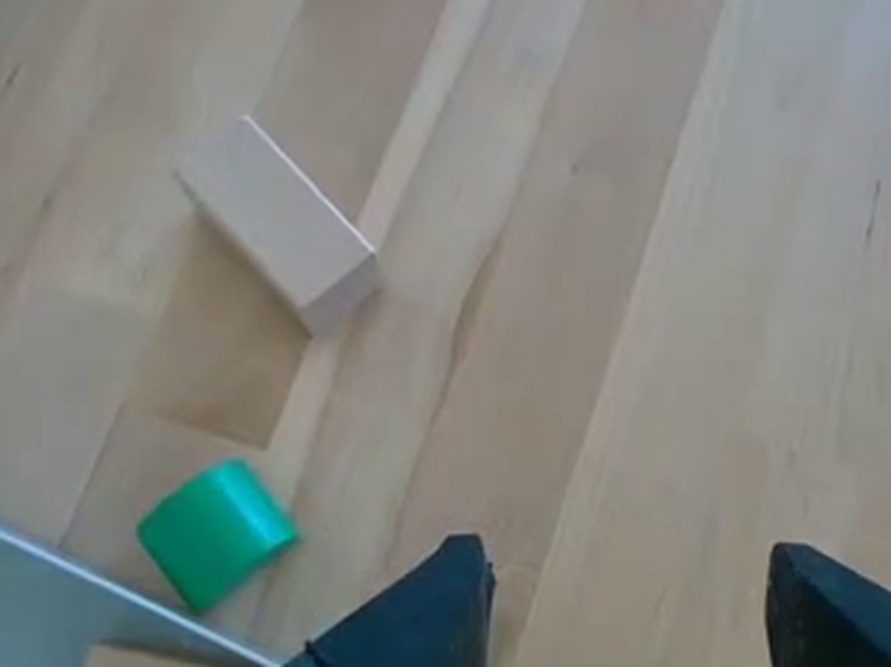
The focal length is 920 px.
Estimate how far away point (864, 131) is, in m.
0.339
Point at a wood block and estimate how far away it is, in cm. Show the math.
Position in the image: (267, 204)
Opposite edges: (210, 142), (355, 304)
Span in pixels = sqrt((355 - 210)**2 + (304 - 142)**2) = 217 px
Physical span ~ 6.6 cm
Depth = focal length * physical span / span in pixels = 920 * 6.6 / 217 = 28.0 cm
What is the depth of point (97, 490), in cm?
28.3
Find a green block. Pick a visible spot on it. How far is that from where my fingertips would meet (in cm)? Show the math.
Where the fingertips would meet: at (634, 585), depth ~ 11.0 cm
Green block: at (216, 529), depth ~ 26.8 cm
Forward = object depth - fingertip depth = 26.8 - 11.0 = 15.8 cm
Right of the fingertips ~ -10.8 cm
Down from the fingertips ~ 1.2 cm
Straight-line distance = sqrt(forward**2 + right**2 + down**2) = sqrt(15.8**2 + (-10.8)**2 + 1.2**2) = 19.2 cm
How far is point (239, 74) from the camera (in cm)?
32.0
